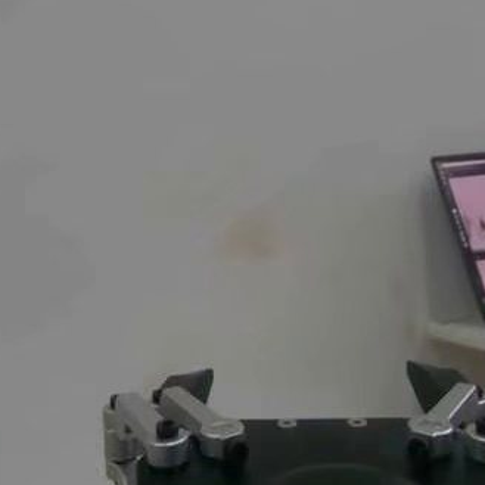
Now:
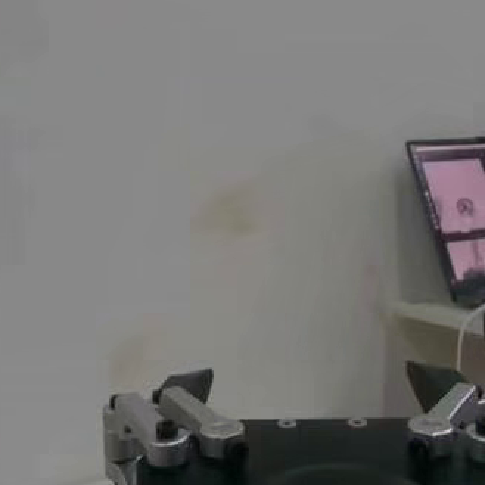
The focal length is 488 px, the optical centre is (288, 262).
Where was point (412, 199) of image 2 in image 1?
[439, 216]
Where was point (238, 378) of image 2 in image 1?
[267, 404]
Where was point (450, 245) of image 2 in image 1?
[480, 262]
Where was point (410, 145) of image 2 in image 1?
[435, 161]
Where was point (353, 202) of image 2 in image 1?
[378, 222]
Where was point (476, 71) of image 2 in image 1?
out of view
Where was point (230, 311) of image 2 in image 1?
[258, 337]
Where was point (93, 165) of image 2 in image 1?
[118, 197]
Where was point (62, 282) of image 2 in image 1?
[91, 314]
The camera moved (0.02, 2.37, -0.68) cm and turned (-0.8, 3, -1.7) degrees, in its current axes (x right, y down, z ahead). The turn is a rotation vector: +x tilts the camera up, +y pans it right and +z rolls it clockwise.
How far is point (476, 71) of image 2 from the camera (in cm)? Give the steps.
Same point in image 1: out of view, so can't triangulate
Depth by eye ≈ 81.2 cm
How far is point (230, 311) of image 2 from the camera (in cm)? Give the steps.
Same point in image 1: (258, 337)
Lens distortion: small
With the camera's turn undone = (258, 337) rotated by (0.8, -3, 1.7) degrees = (230, 329)
Parallax in y = 329 - 311 = 18 px
Pixels from centre = 329 - 262 = 67 px
Depth = (focal length · move down - pixels from centre · move ahead) / parallax = (488 · 2.37 - 67 · (-0.68)) / 18 = (1156.56 - (-45.56)) / 18 = 1202.12 / 18 = 66.8 cm
